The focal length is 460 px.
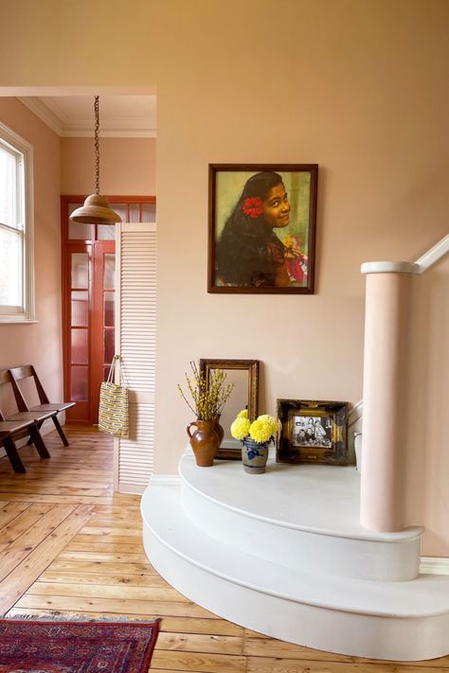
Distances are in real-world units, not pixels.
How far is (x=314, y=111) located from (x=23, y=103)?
10.5 feet

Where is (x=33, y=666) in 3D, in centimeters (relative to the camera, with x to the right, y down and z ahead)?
(-73, 127, 177)

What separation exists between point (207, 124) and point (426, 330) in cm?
177

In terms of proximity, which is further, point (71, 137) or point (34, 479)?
point (71, 137)

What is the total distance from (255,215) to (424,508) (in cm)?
180

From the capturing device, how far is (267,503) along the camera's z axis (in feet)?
7.22

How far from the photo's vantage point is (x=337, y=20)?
8.77 ft

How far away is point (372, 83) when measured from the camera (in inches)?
106

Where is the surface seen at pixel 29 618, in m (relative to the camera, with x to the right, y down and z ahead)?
(-0.85, 1.24, 2.02)

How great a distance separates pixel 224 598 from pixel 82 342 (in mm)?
4120

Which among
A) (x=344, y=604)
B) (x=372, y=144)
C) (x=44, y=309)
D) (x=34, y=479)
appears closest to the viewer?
(x=344, y=604)

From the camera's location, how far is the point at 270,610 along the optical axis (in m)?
1.92

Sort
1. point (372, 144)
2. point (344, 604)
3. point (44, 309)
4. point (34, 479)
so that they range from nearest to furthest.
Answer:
point (344, 604) < point (372, 144) < point (34, 479) < point (44, 309)

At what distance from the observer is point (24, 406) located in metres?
4.41

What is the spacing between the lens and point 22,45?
280 cm

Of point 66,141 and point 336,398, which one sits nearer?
point 336,398

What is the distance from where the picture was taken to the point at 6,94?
2975mm

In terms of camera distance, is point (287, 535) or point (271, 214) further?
point (271, 214)

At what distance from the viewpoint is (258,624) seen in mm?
1963

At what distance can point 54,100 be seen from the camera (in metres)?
4.73

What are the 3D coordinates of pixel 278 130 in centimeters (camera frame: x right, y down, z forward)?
(33, -123, 274)

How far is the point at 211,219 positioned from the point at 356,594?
207cm

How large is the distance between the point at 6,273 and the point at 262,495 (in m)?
3.49
